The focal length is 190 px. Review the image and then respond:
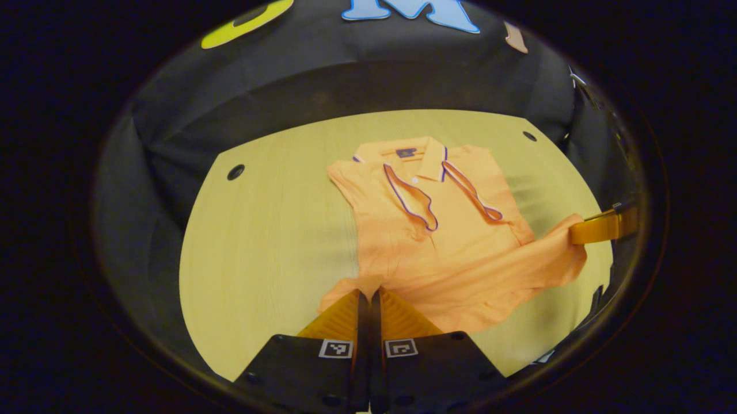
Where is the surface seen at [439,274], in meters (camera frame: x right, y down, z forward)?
(0.088, 0.089, 0.208)

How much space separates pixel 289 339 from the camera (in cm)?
6.1

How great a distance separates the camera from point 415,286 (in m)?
0.20

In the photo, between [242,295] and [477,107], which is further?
[477,107]

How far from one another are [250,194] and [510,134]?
2.441 feet

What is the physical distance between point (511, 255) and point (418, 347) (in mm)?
235

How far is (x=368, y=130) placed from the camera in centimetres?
41.4

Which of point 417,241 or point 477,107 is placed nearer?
point 417,241

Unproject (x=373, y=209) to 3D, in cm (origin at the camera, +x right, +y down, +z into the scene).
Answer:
(0.7, -0.5, 27.9)

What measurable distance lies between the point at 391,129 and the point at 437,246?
0.34 m

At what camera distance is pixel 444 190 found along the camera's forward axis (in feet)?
0.95

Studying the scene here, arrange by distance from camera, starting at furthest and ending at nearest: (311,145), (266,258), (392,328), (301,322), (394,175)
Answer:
(311,145)
(394,175)
(266,258)
(301,322)
(392,328)

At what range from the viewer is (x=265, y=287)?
0.22 meters

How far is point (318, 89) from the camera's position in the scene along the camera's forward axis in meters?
0.37

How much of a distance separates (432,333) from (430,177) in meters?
0.28

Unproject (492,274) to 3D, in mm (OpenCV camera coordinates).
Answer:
(166, 96, 195)

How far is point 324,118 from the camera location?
0.46 m

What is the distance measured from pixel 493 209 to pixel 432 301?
0.20 meters

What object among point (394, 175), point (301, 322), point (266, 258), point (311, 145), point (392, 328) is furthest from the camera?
point (311, 145)

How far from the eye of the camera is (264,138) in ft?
1.47

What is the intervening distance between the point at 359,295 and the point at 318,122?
519 mm

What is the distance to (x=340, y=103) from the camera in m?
0.43

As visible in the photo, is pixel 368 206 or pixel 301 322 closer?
pixel 301 322
